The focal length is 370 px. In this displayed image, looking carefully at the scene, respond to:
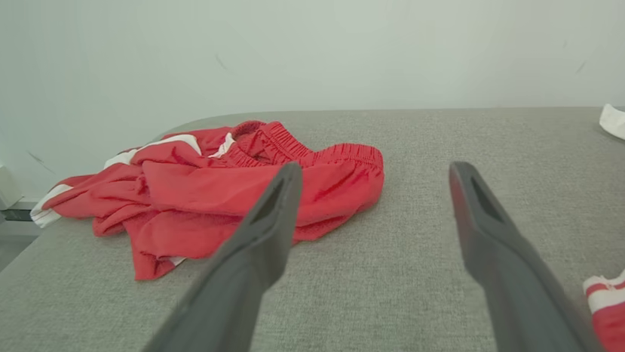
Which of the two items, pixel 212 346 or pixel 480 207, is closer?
pixel 212 346

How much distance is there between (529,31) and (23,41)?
0.86 meters

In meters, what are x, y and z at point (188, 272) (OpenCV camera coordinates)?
(-0.083, 0.065, 0.267)

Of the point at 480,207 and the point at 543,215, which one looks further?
the point at 543,215

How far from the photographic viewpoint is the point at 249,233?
84 mm

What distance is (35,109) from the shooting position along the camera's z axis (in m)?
0.79

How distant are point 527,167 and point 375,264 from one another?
6.46 inches

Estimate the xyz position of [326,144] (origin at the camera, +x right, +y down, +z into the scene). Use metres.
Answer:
(0.016, -0.033, 0.383)

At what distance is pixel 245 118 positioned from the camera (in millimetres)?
524

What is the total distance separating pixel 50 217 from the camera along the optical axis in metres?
0.39

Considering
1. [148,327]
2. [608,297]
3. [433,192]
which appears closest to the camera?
[608,297]

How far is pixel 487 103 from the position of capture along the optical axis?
579 mm

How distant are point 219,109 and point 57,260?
425 mm

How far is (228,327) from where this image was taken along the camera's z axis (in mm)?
70

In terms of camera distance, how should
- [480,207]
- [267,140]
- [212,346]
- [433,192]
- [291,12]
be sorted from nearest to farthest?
[212,346], [480,207], [433,192], [267,140], [291,12]

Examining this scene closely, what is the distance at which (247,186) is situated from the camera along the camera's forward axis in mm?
258

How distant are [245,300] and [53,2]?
0.78 meters

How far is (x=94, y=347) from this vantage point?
23.4cm

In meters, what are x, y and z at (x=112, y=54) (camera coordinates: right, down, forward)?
(-0.343, -0.211, 0.685)

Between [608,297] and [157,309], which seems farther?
[157,309]

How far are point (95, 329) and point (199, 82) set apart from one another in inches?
19.90

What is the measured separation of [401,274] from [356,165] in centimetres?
8.8

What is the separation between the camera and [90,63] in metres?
0.70
